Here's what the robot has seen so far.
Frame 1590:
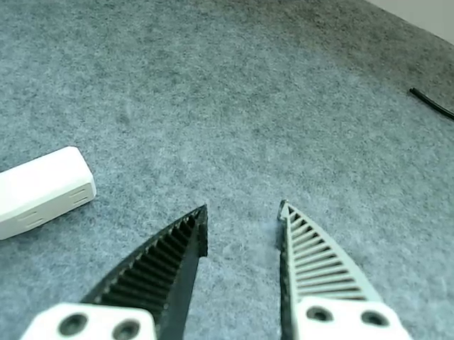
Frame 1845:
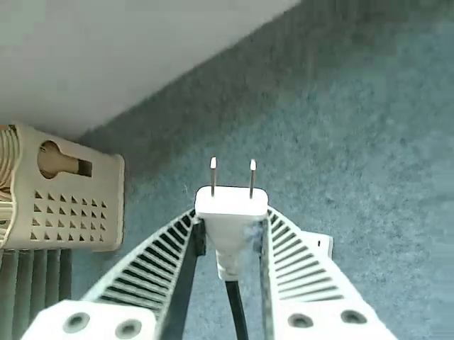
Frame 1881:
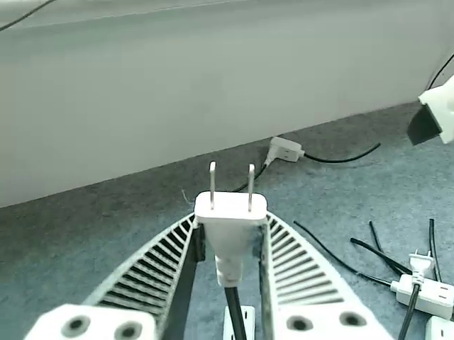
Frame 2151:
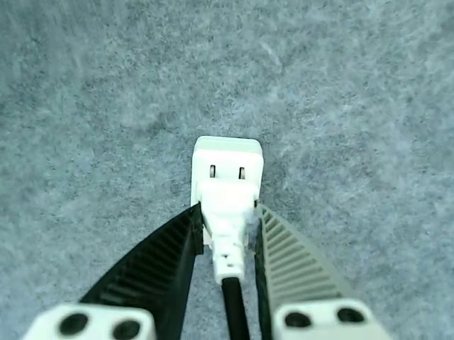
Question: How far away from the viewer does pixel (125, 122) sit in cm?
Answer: about 10 centimeters

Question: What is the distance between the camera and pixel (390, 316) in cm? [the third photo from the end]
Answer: about 28 centimeters

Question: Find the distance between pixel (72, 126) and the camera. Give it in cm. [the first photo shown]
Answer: about 18 centimeters

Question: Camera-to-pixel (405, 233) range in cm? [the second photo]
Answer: about 29 centimeters

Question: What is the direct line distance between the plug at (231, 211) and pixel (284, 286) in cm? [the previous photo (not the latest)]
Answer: about 4 centimeters

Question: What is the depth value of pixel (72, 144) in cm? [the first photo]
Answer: about 18 centimeters

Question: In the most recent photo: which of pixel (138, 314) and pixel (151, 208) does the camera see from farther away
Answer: pixel (151, 208)

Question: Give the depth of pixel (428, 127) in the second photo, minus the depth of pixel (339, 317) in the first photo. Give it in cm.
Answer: 22 centimeters

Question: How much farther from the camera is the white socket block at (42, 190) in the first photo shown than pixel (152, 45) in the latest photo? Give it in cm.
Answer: 5 centimeters

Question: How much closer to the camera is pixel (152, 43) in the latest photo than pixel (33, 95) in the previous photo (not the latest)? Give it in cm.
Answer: 30 centimeters

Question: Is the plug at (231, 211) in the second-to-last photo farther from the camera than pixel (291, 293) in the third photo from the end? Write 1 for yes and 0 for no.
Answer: 1

